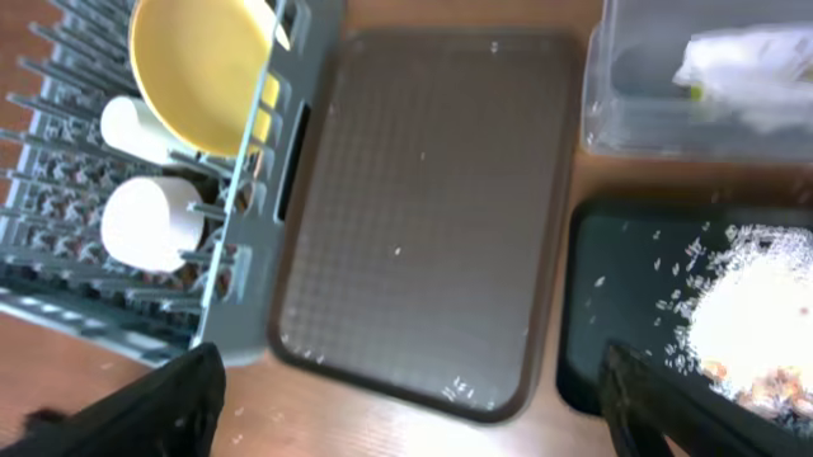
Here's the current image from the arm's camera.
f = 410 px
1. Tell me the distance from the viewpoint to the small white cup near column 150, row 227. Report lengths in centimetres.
Depth: 45 centimetres.
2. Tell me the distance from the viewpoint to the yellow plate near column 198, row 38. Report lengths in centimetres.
Depth: 41 centimetres.
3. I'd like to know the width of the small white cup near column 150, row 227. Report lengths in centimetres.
Roughly 11 centimetres.
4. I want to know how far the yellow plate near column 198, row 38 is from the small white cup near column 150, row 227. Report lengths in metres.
About 0.21 metres.
